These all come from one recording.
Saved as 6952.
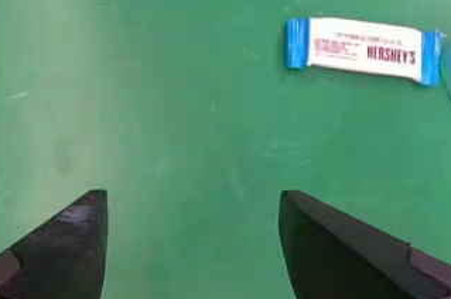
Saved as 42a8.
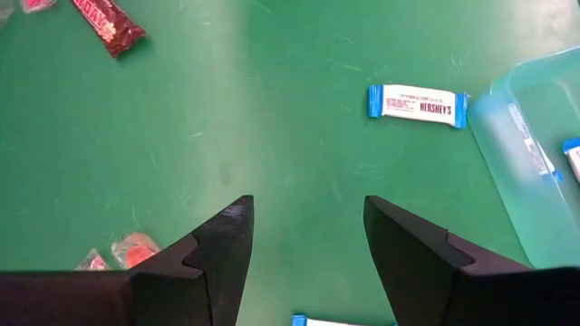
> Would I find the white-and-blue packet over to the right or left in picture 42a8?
right
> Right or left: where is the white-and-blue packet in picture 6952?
right
